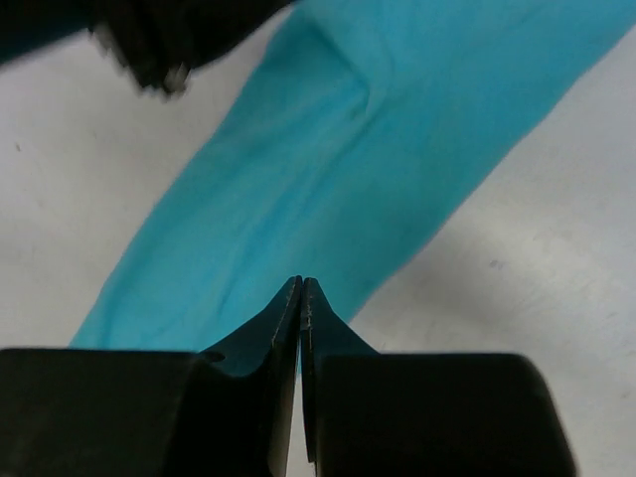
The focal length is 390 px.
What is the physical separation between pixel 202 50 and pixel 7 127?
367 mm

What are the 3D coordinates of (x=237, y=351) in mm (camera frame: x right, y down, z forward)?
(-17, 22, 80)

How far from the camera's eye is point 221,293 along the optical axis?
29.9cm

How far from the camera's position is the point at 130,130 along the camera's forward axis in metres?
0.344

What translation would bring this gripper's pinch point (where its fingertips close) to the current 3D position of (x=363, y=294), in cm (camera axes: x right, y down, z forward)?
(3.7, 1.8, 11.7)

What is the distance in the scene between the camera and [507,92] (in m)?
0.236

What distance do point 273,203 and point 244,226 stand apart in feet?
0.097

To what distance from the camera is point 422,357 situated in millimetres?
35

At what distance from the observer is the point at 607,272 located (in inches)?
8.67

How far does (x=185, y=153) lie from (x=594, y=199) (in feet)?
0.963

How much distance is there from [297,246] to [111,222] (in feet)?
0.615

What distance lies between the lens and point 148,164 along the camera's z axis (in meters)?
0.336

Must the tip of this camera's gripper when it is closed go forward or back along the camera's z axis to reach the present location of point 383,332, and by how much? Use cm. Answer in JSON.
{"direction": "forward", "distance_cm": 11.3}

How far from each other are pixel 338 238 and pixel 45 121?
33.0cm

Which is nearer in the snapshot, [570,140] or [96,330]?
[570,140]

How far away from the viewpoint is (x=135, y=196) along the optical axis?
1.116ft

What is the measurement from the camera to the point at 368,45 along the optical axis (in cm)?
26.3

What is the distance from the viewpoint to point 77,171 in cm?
36.6

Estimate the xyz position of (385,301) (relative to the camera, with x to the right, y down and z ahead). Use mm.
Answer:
(45, 38, 262)

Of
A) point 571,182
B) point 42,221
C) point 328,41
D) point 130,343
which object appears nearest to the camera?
point 571,182

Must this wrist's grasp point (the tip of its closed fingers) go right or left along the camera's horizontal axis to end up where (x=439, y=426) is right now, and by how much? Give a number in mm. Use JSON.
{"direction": "right", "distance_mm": 16}

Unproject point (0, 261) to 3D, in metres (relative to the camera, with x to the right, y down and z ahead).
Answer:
(-0.331, 0.018, 0.401)

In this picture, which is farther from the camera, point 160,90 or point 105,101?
point 105,101

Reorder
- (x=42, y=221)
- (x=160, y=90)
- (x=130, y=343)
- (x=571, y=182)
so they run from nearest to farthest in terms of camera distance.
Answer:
(x=160, y=90), (x=571, y=182), (x=130, y=343), (x=42, y=221)

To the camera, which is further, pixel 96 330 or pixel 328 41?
pixel 96 330

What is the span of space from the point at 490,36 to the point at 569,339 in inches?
7.48

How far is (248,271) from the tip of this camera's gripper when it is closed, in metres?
0.149
